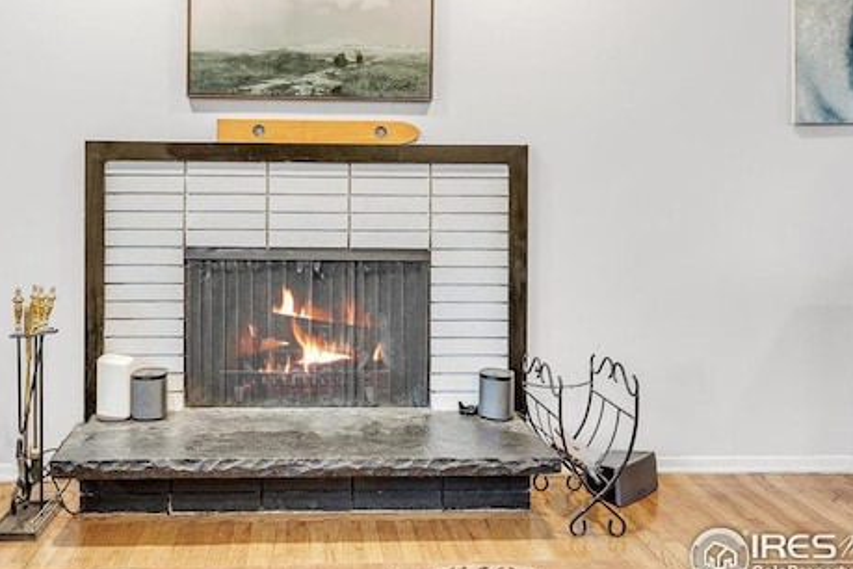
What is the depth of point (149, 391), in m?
2.865
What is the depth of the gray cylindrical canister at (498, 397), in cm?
292.4
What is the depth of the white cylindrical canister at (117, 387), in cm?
286.1
